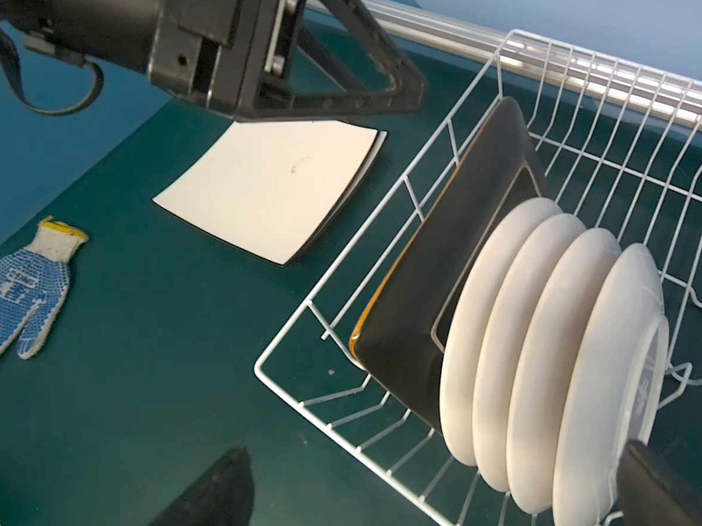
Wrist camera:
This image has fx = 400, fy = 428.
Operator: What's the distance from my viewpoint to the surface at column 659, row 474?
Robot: About 7 centimeters.
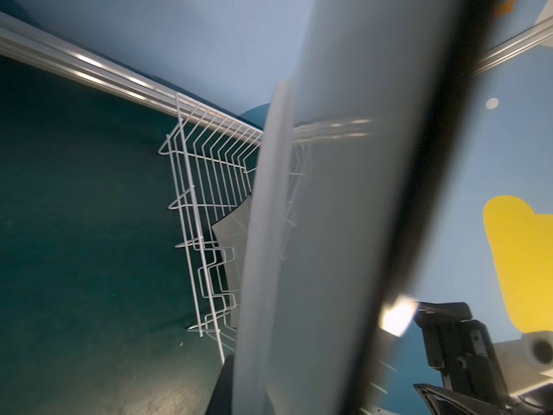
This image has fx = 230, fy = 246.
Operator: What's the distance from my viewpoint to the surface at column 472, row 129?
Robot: About 75 centimeters.
